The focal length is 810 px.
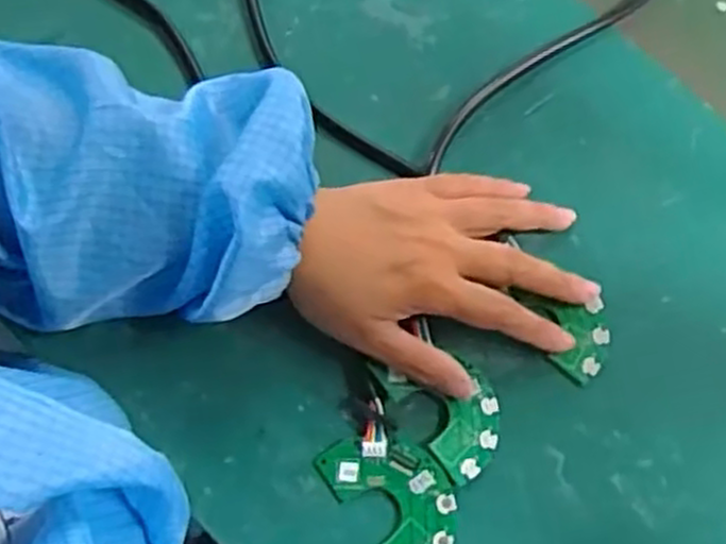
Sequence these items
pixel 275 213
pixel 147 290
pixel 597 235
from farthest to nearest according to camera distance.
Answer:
1. pixel 597 235
2. pixel 147 290
3. pixel 275 213

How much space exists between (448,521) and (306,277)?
12.7 centimetres

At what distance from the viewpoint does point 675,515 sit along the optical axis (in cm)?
37.5

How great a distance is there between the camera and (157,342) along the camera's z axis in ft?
1.291

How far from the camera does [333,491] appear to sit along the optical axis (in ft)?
1.211

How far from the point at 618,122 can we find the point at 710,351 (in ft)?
0.436

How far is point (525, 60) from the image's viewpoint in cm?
44.8

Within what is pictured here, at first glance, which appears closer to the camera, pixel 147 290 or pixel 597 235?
pixel 147 290

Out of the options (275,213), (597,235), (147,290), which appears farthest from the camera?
(597,235)

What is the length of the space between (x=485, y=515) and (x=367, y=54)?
0.251 metres

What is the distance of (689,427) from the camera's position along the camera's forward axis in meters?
0.390

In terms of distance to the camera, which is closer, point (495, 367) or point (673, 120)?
point (495, 367)

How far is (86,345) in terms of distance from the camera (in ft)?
1.279

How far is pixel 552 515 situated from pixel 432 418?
72mm

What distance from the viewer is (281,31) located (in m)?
0.454

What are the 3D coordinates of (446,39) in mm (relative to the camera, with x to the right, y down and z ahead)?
(47, -130, 458)

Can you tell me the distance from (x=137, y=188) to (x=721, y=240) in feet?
0.967

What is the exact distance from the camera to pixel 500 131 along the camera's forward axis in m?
0.436

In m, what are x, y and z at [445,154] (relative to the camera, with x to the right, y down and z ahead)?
(0.044, -0.062, 0.429)

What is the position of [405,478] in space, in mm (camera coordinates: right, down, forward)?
(19, 95, 369)

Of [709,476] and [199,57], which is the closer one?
[709,476]

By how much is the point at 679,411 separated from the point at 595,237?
0.098 meters

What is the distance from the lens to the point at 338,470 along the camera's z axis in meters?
0.371
